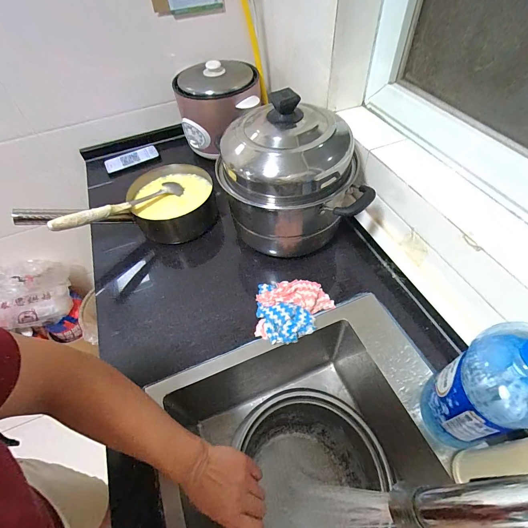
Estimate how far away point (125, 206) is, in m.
0.65
